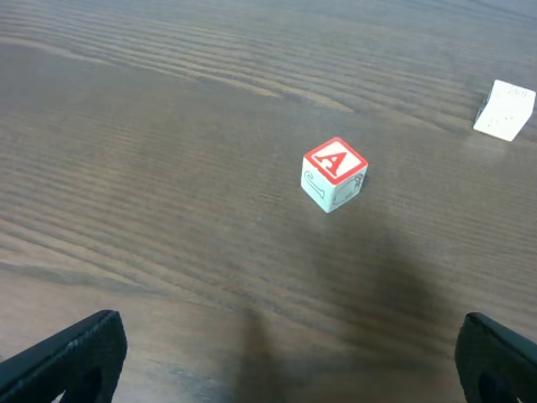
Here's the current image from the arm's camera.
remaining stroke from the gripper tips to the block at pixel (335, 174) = 13.3 centimeters
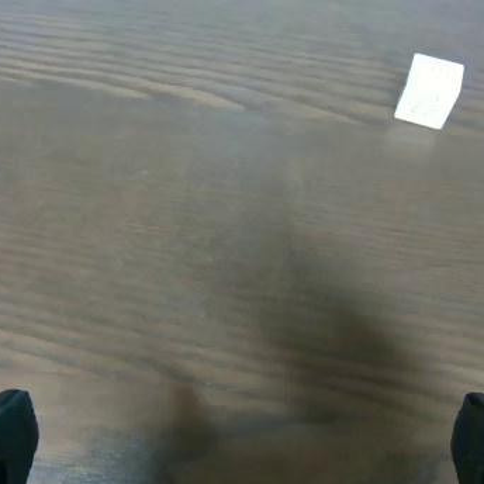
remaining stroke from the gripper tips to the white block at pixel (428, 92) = 21.1 centimeters
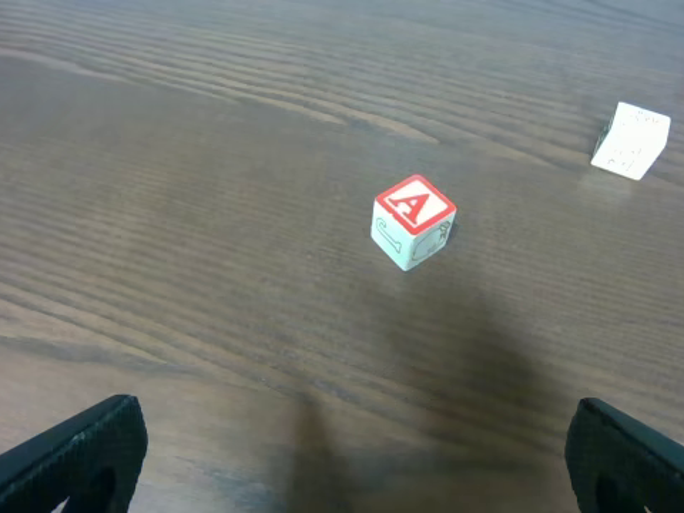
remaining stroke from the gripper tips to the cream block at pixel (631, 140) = 19.6 centimeters
